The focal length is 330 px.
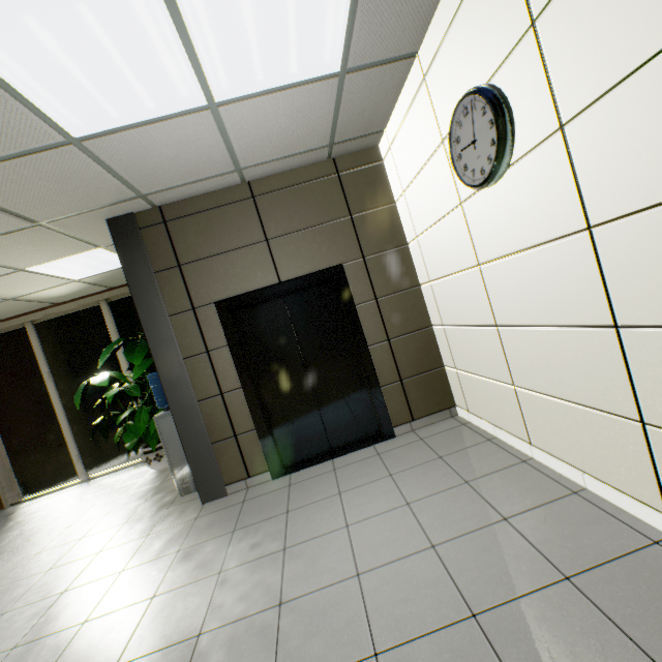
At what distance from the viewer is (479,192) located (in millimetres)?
2328

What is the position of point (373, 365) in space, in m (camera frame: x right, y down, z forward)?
(0.50, 0.40, 3.84)

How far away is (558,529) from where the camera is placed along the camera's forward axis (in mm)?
1929

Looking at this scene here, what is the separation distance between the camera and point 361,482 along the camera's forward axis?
3.11 meters

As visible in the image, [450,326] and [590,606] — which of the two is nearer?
[590,606]

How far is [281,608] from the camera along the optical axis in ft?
6.48

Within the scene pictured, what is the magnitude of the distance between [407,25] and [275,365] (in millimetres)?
3187

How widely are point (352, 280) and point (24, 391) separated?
6.69 meters

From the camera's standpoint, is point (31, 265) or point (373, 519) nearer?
point (373, 519)

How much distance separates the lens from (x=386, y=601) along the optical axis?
1.81 meters

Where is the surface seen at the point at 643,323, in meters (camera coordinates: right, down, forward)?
(1.41, -0.03, 1.49)

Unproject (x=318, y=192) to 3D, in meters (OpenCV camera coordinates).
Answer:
(-0.15, -1.58, 3.78)

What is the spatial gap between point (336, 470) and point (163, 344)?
2313mm

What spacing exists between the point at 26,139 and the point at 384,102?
9.05 ft

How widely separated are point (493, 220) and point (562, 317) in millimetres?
786

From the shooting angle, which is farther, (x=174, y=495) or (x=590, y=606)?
(x=174, y=495)

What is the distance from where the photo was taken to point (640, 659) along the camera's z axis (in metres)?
1.24

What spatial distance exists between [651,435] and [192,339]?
375 centimetres

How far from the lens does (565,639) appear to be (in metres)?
1.38

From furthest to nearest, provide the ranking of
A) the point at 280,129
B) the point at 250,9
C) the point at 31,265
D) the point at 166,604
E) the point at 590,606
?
the point at 31,265
the point at 280,129
the point at 166,604
the point at 250,9
the point at 590,606

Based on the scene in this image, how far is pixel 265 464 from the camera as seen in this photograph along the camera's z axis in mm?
3779

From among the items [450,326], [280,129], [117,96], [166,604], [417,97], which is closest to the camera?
[117,96]

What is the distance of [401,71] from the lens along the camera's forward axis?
2.68 m
